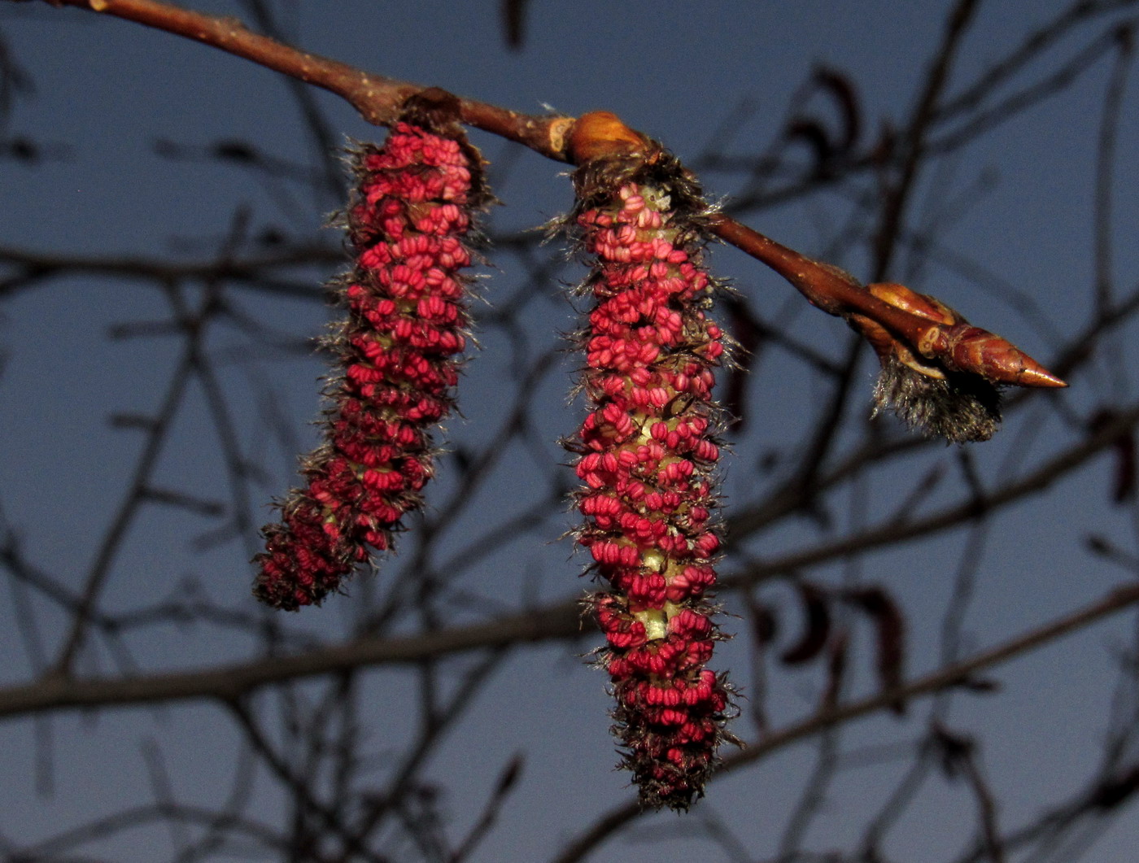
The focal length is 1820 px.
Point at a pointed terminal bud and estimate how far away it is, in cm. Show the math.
Location: (992, 358)
Edges: (940, 337), (1065, 386)
Size in the image = sqrt((1065 - 940)^2 + (386 - 337)^2) = 134 px
True size ≈ 1.0 cm
Distance from the camera = focal length * true size / size in the image = 1820 * 1.0 / 134 = 13.6 cm
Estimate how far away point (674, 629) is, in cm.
13.5
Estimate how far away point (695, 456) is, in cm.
14.0
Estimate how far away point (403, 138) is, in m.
0.152
